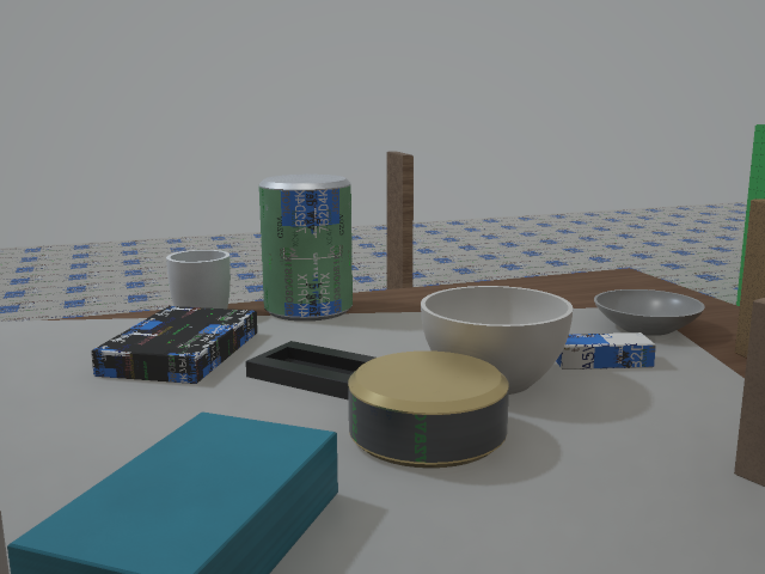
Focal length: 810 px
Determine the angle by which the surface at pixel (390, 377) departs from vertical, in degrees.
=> 90°.
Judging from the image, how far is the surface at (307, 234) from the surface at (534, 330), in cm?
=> 23 centimetres.
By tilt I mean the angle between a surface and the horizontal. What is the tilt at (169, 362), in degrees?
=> 89°.
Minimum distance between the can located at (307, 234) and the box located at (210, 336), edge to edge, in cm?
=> 4 centimetres.
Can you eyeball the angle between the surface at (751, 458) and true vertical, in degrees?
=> 0°.
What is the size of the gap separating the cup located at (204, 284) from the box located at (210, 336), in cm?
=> 2 centimetres.
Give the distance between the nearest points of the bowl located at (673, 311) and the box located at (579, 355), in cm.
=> 3 centimetres.
